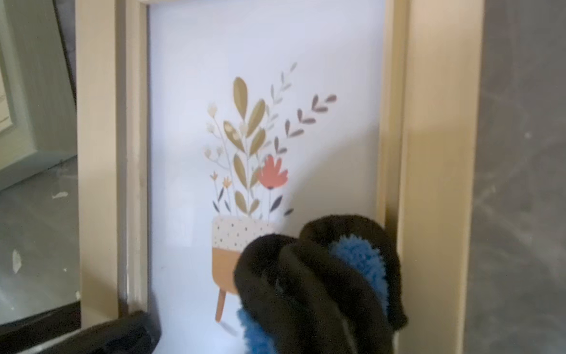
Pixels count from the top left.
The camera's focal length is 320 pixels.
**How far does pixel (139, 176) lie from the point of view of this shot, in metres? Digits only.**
0.137

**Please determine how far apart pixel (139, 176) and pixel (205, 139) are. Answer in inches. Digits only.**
1.3

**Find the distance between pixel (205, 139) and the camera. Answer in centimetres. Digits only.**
12.7

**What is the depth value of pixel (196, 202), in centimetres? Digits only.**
13.2

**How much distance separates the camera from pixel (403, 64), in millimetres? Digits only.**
88

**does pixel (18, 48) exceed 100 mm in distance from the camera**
Yes.

